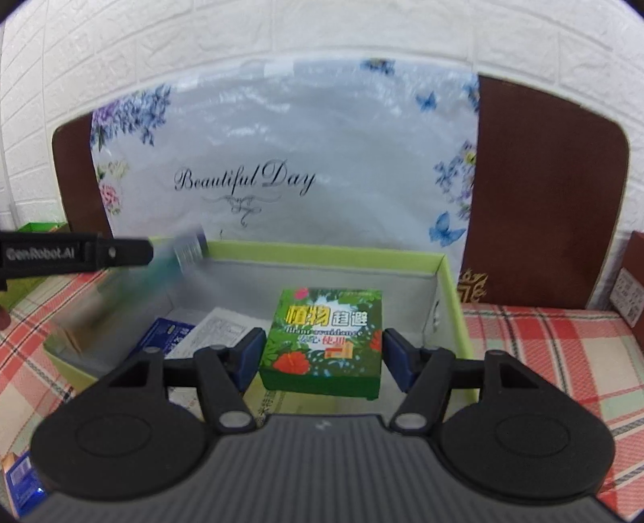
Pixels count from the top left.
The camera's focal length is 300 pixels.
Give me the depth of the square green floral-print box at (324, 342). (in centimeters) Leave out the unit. 12.8
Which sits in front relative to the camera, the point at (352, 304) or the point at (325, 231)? point at (352, 304)
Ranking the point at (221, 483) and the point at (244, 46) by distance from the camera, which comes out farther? point at (244, 46)
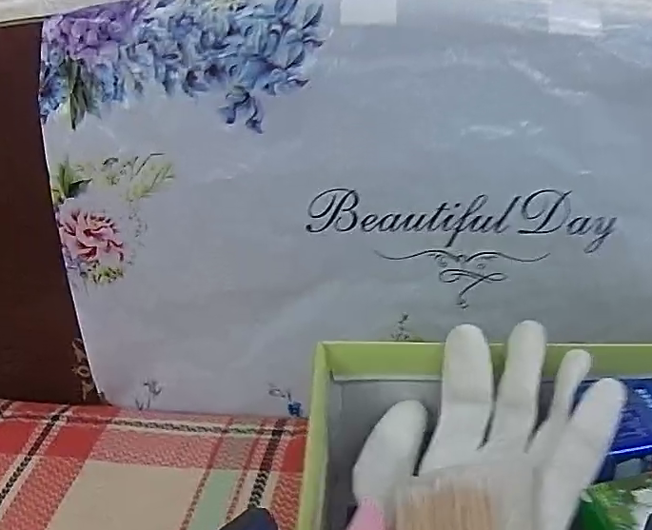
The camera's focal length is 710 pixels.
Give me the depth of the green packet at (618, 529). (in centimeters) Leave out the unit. 23.6
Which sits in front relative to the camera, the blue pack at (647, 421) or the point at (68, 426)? blue pack at (647, 421)
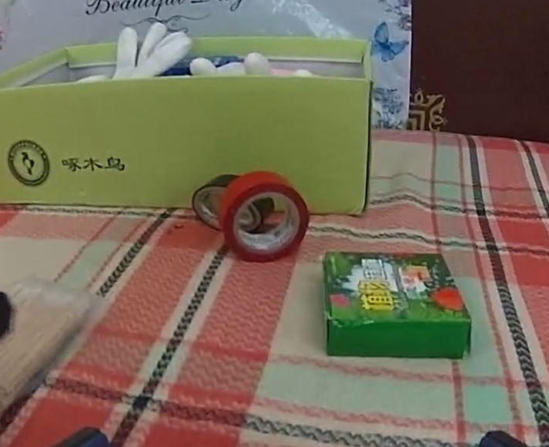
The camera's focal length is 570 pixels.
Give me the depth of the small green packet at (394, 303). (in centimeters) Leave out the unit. 24.0
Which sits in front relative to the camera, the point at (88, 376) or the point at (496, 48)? point at (88, 376)
